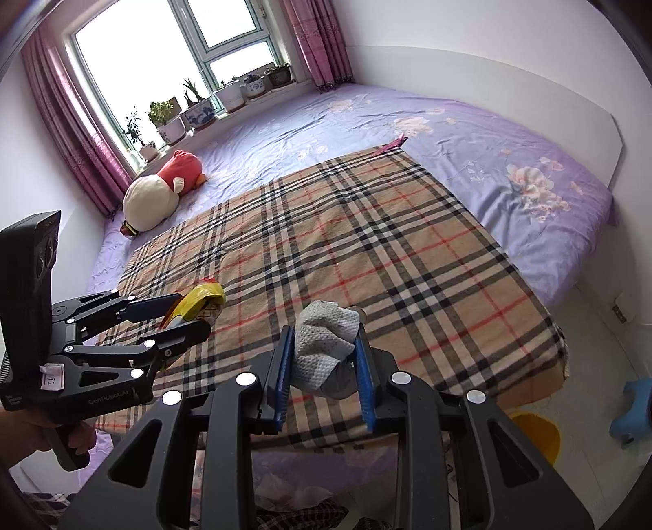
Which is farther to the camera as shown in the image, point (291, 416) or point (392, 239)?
point (392, 239)

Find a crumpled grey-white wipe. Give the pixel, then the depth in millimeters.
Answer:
(324, 347), 103 millimeters

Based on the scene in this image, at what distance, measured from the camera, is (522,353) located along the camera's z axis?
128mm

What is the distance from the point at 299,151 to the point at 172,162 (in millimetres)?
654

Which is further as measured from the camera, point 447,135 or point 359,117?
point 359,117

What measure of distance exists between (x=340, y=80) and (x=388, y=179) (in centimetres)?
178.3

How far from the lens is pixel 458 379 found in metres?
0.136

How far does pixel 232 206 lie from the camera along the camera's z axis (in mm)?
397

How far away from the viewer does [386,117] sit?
1.051m

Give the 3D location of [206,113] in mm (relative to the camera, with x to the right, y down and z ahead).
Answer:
(-817, -1060, 1345)

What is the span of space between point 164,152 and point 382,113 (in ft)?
4.890

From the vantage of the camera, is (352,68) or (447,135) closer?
(447,135)

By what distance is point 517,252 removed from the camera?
0.445 m

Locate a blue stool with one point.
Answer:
[635,409]

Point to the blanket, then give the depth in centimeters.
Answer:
(367,245), 23.9 centimeters

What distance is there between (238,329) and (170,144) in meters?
1.833

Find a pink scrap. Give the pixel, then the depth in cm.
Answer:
[393,145], 37.7 cm

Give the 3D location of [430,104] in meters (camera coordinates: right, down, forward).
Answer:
(0.529, -0.825, 0.991)

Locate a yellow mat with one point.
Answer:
(538, 436)

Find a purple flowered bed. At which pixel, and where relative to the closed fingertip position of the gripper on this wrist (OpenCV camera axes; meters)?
(489, 135), offset (0.648, -0.562, 0.600)

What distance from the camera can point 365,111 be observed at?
1159 millimetres

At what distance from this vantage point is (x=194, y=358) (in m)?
0.210

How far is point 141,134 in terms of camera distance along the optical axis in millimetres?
1248
